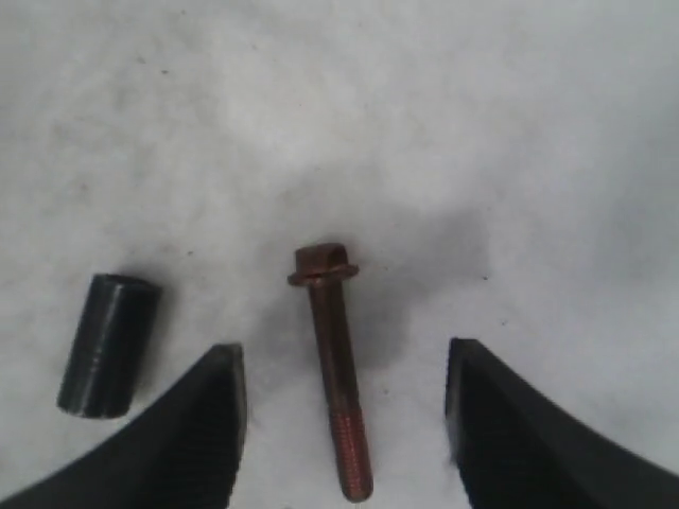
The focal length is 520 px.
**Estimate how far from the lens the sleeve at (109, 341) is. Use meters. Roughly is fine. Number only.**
0.13

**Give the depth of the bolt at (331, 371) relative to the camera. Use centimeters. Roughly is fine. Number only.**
15

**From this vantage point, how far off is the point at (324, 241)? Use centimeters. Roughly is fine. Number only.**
16

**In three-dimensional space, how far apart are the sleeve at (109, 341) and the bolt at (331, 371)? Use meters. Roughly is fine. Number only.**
0.06

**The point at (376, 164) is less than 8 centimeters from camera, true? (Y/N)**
N

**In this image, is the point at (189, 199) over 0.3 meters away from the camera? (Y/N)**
N

